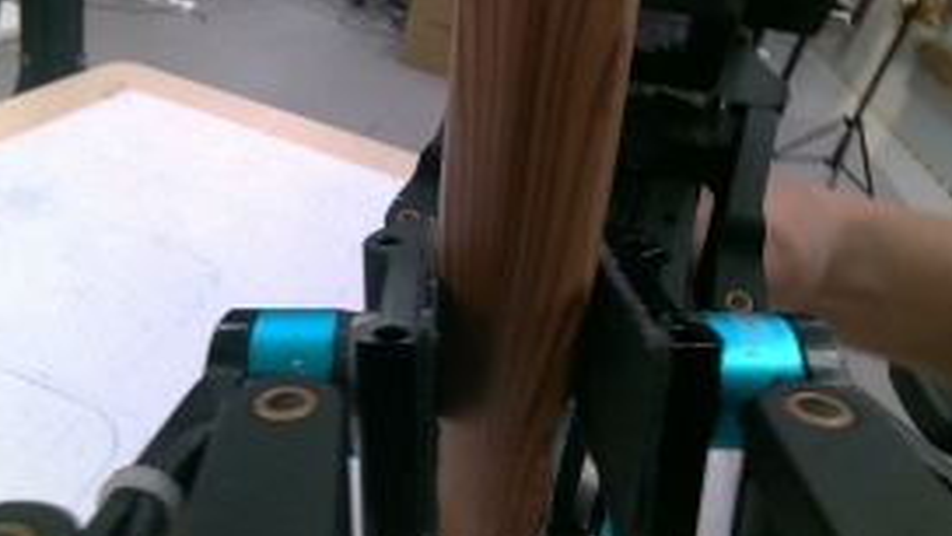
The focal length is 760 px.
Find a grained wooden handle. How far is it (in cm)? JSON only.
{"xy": [547, 12], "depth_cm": 7.4}
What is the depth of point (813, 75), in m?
4.79
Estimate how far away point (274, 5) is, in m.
3.36
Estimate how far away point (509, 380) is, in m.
0.09
